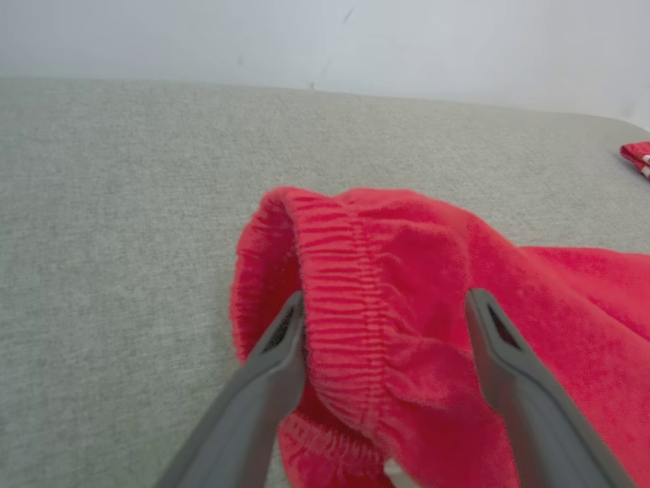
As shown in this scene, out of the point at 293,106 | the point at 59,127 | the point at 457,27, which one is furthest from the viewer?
the point at 457,27

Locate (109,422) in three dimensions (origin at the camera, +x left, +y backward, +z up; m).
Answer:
(0.066, -0.118, -0.055)

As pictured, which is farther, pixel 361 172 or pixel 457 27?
pixel 457 27

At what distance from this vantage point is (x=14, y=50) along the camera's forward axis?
15.66 inches

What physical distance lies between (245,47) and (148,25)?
0.099 metres

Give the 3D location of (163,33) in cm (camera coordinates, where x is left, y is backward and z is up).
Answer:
(16.8, -42.7, 22.0)

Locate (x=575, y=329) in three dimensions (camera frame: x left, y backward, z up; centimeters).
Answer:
(-9.7, -13.0, -3.3)

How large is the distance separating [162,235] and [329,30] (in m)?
0.404

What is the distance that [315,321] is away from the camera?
0.311ft

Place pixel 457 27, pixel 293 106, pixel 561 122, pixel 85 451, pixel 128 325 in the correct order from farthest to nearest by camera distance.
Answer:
1. pixel 457 27
2. pixel 561 122
3. pixel 293 106
4. pixel 128 325
5. pixel 85 451

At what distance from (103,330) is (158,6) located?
1.284ft

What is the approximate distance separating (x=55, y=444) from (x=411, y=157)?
23.1 centimetres

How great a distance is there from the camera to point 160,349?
0.135 metres

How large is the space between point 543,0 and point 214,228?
2.002 ft

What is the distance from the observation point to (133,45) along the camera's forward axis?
426 mm

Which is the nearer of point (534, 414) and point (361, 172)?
point (534, 414)

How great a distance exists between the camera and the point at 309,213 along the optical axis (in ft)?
0.354

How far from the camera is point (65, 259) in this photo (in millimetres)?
154

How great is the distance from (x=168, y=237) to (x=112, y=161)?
59mm

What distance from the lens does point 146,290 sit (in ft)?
0.492

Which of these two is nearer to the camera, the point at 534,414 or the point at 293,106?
the point at 534,414

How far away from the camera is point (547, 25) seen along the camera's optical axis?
548mm

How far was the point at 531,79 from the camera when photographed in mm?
616
